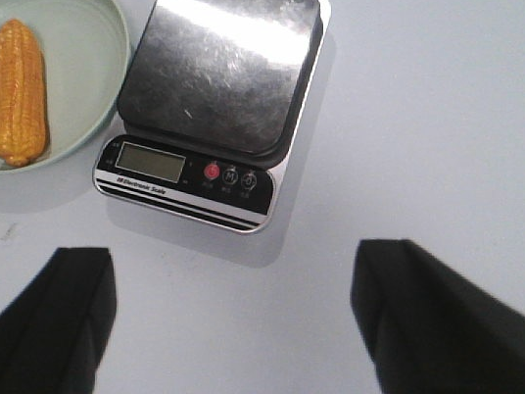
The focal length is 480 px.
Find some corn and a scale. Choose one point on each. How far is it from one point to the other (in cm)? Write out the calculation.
Corn: pixel (15, 122), depth ≈ 38.5 cm
Scale: pixel (211, 100), depth ≈ 36.3 cm
Gap across the image ≈ 15.7 cm
Depth gap = 38.5 - 36.3 = 2.2 cm
Total distance = √(gap across the image² + depth gap²) = √(15.7² + 2.2²) = 15.9 cm
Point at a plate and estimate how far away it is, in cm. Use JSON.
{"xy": [75, 21], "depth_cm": 45.7}
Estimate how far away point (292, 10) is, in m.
0.375
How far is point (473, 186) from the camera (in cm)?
34.1
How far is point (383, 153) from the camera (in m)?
0.360
